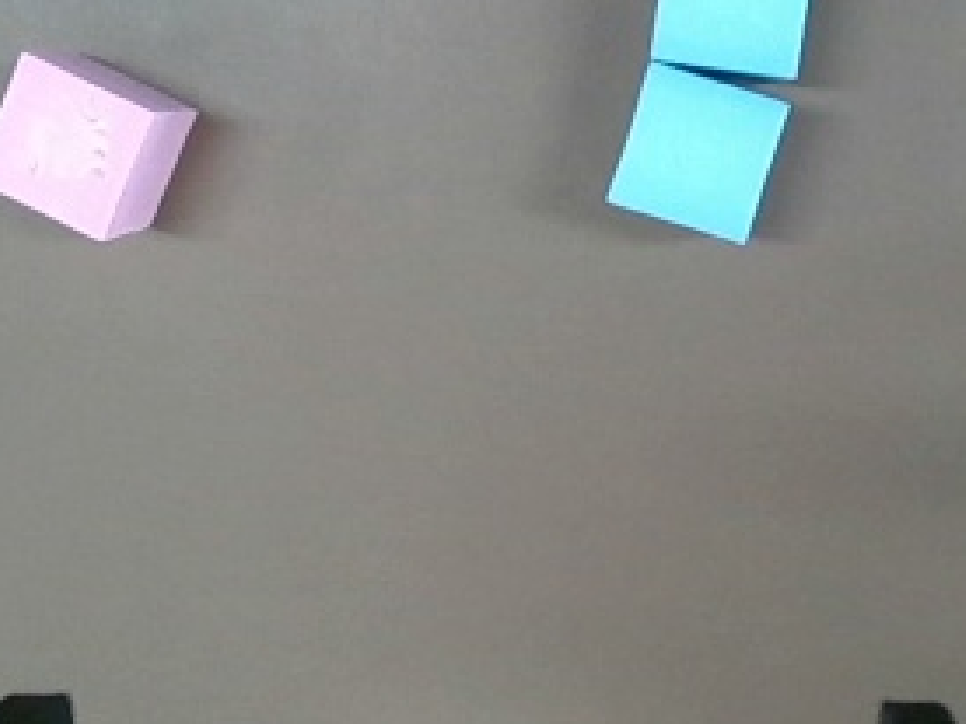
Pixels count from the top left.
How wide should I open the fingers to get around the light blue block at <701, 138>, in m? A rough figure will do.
0.06
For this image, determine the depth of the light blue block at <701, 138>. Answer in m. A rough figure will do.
0.55
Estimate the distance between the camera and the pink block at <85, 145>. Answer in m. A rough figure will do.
0.57
